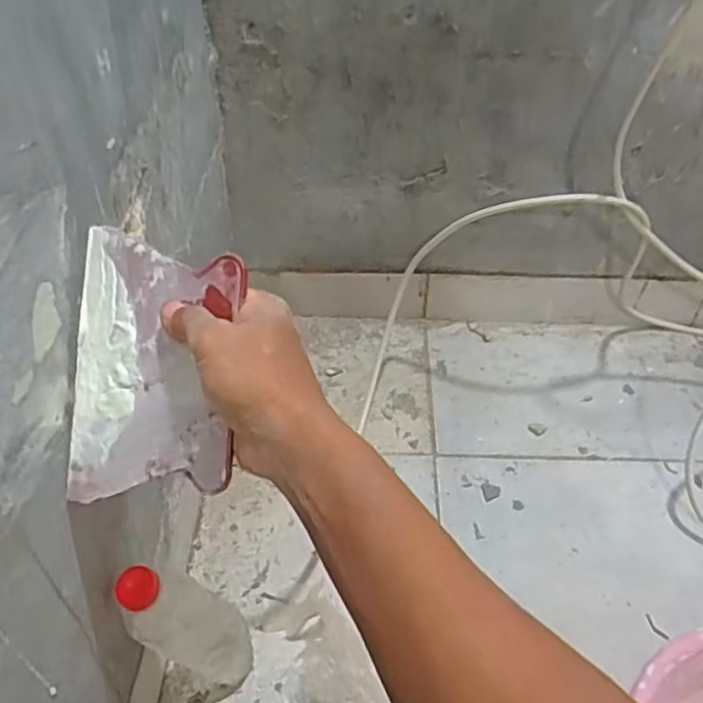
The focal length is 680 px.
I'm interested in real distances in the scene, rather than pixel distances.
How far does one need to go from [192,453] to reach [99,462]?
0.234 ft

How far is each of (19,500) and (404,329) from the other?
28.87 inches

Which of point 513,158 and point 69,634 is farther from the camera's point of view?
point 513,158

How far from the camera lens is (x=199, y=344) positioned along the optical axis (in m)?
0.355

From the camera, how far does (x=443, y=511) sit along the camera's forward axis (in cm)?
80.0

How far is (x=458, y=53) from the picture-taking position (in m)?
0.758

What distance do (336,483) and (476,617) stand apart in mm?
86

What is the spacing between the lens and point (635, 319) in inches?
40.59

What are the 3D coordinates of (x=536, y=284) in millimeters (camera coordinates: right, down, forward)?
(272, -98, 999)

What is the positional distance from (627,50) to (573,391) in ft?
1.421

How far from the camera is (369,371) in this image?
966mm

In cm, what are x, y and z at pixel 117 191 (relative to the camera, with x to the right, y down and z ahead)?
(-17.5, -12.0, 50.7)

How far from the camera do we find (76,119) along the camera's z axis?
0.430 metres

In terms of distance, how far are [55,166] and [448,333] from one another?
0.694m

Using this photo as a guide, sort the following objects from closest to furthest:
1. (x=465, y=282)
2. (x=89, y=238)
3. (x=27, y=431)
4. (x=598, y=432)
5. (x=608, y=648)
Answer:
1. (x=27, y=431)
2. (x=89, y=238)
3. (x=608, y=648)
4. (x=598, y=432)
5. (x=465, y=282)

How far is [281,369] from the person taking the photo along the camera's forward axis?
0.346m

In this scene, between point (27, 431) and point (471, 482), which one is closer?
point (27, 431)

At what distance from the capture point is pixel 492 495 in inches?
32.16

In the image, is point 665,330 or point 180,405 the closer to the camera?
point 180,405

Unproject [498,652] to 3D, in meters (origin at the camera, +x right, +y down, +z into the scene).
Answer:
(0.060, 0.122, 0.275)

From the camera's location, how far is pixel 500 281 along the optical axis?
0.994 metres

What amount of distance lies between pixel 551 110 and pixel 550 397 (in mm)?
373

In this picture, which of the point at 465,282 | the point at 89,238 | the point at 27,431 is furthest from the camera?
the point at 465,282
